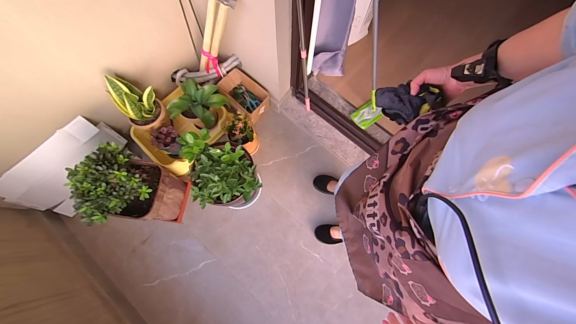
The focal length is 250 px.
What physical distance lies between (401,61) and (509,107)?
52.22 inches

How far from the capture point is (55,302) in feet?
2.776

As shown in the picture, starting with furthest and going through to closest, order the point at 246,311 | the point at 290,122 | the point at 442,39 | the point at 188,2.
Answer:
1. the point at 442,39
2. the point at 290,122
3. the point at 246,311
4. the point at 188,2

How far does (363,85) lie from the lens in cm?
127.0

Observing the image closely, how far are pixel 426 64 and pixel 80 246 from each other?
6.573ft

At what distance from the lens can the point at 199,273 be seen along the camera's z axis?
44.14 inches

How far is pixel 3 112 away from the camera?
0.791m

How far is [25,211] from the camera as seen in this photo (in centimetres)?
102.5

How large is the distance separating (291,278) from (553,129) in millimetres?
1113

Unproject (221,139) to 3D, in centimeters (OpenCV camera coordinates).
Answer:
(-33.1, -11.0, 121.5)

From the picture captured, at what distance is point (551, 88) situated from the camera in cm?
19.3

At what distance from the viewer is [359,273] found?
23.95 inches

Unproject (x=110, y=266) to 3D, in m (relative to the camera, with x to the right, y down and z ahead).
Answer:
(-0.806, 0.475, 1.117)

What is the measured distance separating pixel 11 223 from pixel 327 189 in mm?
1288

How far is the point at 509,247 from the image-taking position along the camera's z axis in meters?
0.199

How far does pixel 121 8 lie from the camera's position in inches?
33.27

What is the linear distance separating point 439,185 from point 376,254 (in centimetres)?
26.1

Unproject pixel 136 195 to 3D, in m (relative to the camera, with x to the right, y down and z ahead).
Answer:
(-0.520, 0.115, 0.843)

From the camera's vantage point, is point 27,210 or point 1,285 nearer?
point 1,285

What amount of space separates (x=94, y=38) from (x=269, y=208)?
3.097ft

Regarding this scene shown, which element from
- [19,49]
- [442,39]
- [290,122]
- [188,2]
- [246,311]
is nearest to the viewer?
[19,49]

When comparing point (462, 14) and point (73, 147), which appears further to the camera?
point (462, 14)
